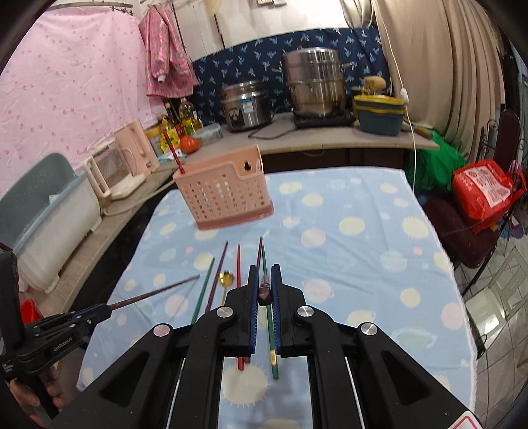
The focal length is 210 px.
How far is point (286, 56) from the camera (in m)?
0.67
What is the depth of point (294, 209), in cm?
45.5
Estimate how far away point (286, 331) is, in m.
0.07
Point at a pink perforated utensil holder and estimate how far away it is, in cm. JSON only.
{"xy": [224, 189], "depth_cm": 41.0}
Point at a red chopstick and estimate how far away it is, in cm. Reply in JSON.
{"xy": [217, 276], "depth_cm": 35.1}
